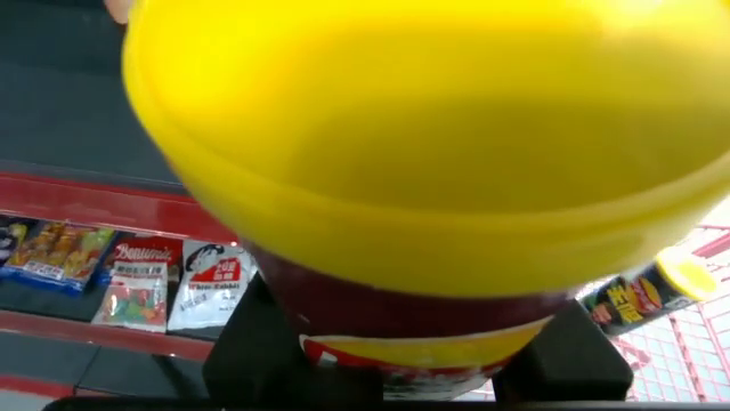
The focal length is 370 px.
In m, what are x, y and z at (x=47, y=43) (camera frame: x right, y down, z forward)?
(-0.380, -0.195, 0.453)

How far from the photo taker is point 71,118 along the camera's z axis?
14.48 inches

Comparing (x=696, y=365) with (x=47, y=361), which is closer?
(x=696, y=365)

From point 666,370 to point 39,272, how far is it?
1093mm

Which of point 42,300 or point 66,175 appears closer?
point 66,175

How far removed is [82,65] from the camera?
0.427 metres

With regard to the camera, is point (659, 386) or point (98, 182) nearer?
point (98, 182)

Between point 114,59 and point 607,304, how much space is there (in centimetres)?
70.1

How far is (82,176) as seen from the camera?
0.318 meters

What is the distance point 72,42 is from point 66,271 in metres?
0.426

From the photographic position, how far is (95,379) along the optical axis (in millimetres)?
958

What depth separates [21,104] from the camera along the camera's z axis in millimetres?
378

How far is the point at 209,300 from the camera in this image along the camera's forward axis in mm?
662

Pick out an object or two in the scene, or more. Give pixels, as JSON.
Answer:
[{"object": "yellow-lidded can", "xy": [434, 148]}]

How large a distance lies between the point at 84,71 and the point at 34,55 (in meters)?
0.076

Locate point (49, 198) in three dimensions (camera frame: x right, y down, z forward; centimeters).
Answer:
(-26.3, -0.6, 31.5)

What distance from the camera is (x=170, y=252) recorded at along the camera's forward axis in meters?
0.692

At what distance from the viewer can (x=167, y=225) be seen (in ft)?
1.019
